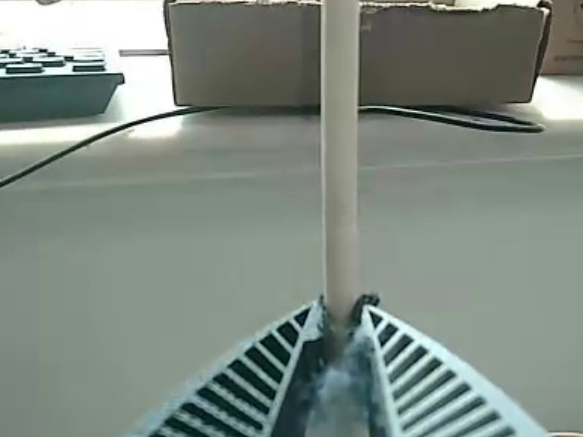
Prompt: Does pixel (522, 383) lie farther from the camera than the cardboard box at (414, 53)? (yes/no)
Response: yes

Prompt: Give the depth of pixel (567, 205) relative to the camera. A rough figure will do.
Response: approx. 38 cm

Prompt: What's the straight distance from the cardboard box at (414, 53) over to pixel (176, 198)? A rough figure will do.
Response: approx. 14 cm

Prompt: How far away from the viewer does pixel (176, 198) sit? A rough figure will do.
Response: approx. 34 cm

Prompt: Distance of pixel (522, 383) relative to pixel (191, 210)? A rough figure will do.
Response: approx. 26 cm

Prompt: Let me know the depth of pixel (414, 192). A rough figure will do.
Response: approx. 36 cm

